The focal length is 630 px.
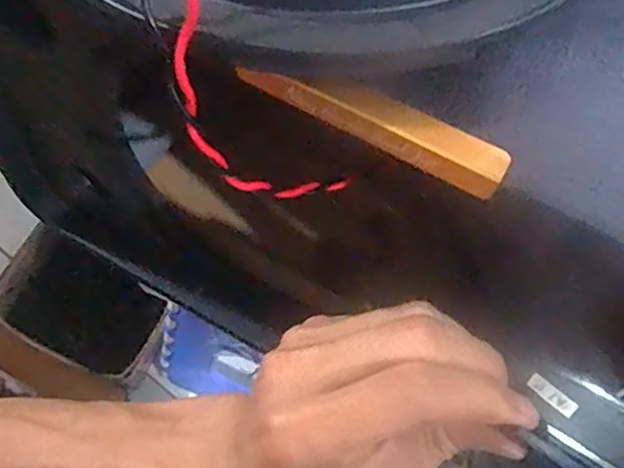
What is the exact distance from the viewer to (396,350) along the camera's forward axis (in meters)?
0.20

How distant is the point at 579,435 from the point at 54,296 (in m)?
0.62

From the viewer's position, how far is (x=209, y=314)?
0.42 m

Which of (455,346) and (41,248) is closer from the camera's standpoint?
(455,346)

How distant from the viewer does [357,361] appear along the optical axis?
206 millimetres

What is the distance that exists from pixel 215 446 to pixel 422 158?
0.526ft

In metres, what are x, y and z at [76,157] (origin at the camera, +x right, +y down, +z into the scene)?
(-0.143, -0.046, 0.376)

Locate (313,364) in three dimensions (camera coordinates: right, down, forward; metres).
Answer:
(0.000, 0.044, 0.212)

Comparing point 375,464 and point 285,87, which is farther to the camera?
point 375,464

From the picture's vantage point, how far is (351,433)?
197mm

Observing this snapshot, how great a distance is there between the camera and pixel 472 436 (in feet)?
0.71

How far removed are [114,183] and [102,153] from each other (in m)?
0.03

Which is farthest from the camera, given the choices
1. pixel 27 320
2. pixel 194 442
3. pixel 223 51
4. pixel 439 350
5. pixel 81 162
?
pixel 27 320

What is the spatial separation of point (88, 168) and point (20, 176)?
3.9cm

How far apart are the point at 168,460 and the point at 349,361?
0.368 feet

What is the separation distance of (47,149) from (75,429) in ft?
0.55

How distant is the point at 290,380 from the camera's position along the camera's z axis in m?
0.21

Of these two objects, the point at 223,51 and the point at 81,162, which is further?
the point at 81,162

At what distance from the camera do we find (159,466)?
0.883 ft

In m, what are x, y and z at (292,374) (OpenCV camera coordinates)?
(-0.007, 0.048, 0.213)

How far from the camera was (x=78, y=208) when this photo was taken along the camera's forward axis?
40.3 cm

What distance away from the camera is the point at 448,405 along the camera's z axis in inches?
7.67

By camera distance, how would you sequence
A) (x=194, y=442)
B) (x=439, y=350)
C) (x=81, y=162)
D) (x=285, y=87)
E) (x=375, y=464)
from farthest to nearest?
1. (x=81, y=162)
2. (x=194, y=442)
3. (x=375, y=464)
4. (x=439, y=350)
5. (x=285, y=87)
